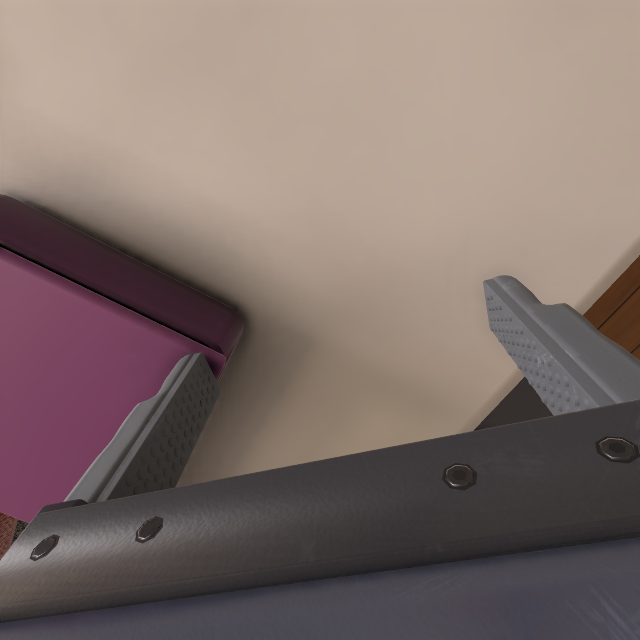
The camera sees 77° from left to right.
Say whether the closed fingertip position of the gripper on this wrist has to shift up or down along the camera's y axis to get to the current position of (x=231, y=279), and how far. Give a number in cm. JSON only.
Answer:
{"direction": "up", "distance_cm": 2.8}

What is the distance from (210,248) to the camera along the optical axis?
0.188 metres

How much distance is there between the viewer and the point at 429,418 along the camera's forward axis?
0.221 meters

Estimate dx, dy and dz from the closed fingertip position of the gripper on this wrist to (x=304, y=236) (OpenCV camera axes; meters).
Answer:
(-0.015, -0.046, 0.027)

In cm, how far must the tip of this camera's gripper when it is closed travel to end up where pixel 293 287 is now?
4.9

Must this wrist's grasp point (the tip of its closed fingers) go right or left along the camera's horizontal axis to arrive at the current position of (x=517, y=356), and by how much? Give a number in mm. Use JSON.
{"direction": "right", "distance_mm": 51}

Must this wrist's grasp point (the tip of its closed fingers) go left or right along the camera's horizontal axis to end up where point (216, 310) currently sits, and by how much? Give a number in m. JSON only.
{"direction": "left", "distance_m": 0.057}

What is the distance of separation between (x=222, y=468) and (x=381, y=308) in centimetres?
14.6

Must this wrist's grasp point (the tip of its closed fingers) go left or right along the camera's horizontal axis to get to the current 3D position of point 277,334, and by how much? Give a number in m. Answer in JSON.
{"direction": "left", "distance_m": 0.030}

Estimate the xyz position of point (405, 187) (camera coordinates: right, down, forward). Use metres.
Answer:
(0.036, -0.056, 0.170)

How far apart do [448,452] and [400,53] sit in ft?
0.490

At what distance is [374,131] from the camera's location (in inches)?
6.35

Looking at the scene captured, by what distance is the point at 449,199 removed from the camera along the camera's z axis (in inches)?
6.70

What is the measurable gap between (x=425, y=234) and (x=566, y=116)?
0.220ft

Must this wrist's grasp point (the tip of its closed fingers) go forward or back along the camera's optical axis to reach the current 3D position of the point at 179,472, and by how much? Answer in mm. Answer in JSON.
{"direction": "back", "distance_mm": 29}

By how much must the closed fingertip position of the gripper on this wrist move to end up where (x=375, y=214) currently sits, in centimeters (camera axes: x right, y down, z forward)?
(1.6, -5.4, 2.0)

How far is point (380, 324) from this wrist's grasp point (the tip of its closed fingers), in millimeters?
48

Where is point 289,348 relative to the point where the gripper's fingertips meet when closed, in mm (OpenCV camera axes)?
(-24, 7, 53)

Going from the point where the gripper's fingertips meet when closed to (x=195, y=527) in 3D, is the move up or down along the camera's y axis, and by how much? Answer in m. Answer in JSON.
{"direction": "down", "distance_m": 0.025}

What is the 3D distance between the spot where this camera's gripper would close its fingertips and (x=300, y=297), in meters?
0.047
